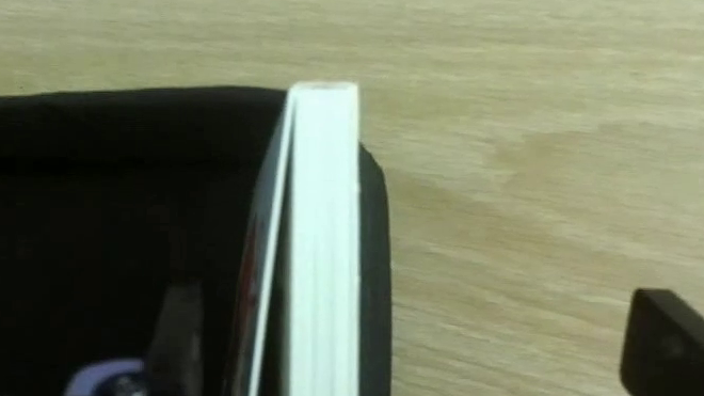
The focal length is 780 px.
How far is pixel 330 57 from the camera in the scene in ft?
0.874

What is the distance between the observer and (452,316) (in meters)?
0.244

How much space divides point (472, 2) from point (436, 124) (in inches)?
1.64

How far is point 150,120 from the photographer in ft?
0.777

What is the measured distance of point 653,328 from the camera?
0.156 meters

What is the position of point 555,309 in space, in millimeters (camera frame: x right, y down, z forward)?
(60, 33, 240)

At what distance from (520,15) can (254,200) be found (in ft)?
0.338

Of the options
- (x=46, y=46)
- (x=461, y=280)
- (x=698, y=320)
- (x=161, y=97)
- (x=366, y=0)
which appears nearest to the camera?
(x=698, y=320)

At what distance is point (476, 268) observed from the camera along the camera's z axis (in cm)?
24.6

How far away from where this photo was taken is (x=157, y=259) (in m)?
0.260

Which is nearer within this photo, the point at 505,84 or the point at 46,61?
the point at 505,84

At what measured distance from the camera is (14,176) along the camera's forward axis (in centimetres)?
27.3

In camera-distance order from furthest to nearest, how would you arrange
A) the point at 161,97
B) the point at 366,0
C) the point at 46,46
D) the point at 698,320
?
the point at 46,46
the point at 366,0
the point at 161,97
the point at 698,320

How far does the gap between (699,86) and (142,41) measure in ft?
0.601

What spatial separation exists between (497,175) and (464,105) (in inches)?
0.99

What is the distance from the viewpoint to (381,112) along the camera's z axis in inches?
10.23

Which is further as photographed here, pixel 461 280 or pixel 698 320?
pixel 461 280

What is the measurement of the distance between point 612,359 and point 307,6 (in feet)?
0.489

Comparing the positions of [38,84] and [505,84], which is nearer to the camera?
[505,84]

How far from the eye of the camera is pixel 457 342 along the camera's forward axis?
24.3 centimetres

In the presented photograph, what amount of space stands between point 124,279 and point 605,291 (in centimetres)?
15.3

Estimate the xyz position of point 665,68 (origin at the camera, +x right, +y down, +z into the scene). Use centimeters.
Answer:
(9.3, -3.8, 24.7)

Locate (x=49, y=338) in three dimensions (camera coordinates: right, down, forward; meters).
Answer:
(-0.105, 0.049, 0.260)
